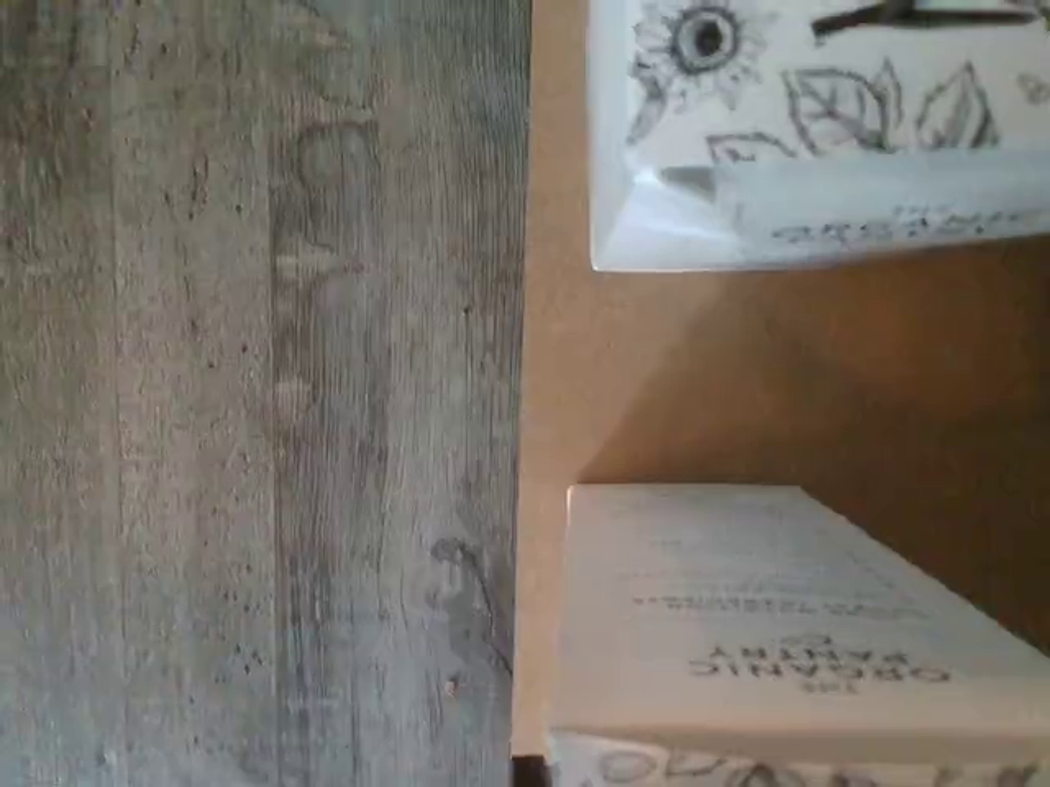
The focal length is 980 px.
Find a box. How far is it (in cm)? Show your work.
Location: (748, 643)
Edges: (561, 636), (1013, 636)
Size in the image = 1013 − 561 = 452 px
True size ≈ 6.1 cm
Distance = focal length × true size / size in the image = 980 × 6.1 / 452 = 13.2 cm
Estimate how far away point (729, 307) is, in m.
0.279
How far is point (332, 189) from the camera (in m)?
0.349
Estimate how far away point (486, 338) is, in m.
0.353
